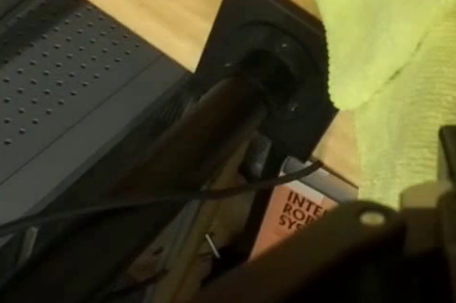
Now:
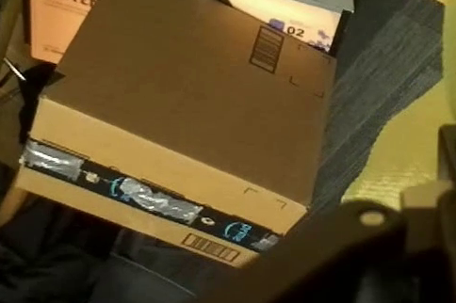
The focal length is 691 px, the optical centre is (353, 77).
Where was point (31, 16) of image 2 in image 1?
[257, 237]
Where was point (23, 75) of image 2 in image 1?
[218, 255]
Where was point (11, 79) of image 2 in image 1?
[210, 255]
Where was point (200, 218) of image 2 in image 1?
out of view
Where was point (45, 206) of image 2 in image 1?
out of view
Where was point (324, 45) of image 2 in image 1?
out of view
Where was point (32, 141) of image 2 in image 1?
out of view
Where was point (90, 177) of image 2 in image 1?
out of view
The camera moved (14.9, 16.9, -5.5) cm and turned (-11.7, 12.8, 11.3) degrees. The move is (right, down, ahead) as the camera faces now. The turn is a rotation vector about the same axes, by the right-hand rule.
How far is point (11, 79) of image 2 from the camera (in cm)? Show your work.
Same point in image 1: (210, 255)
Lens distortion: small
With the camera's turn undone = (210, 255) rotated by (11.7, -12.8, -11.3) degrees = (74, 158)
Shift in y = 158 - 79 = 79 px
Pixels from centre = 158 - 77 = 81 px
Depth = (focal length * move down - pixels from centre * move ahead) / shift = (691 * 16.9 - 81 * (-5.5)) / 79 = (11677.9 - (-445.5)) / 79 = 12123.4 / 79 = 153.5 cm
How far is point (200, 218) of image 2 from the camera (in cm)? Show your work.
Same point in image 1: out of view, so can't triangulate
Estimated depth: about 88.2 cm
